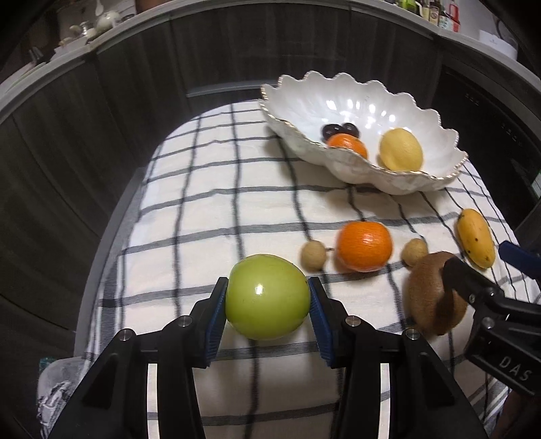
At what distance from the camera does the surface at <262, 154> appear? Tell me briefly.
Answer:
Approximately 25.1 centimeters.
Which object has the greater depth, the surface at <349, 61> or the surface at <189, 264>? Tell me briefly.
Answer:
The surface at <349, 61>, I'd say.
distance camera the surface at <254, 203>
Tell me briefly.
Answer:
20.4 centimeters.
